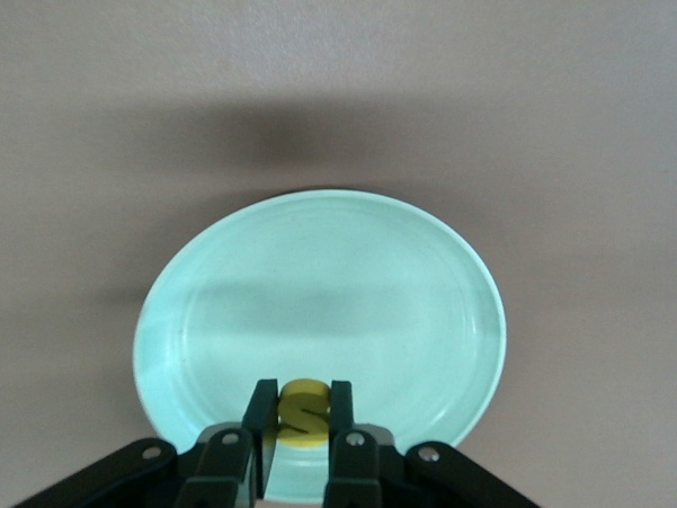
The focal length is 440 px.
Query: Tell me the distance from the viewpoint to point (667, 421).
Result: It's about 311 mm away.
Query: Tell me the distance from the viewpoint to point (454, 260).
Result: It's about 231 mm away.
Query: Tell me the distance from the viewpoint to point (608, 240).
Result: It's about 252 mm away.
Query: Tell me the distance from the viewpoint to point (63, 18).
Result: It's about 186 mm away.
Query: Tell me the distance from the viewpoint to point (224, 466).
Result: It's about 106 mm away.
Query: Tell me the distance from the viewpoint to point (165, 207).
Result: It's about 221 mm away.
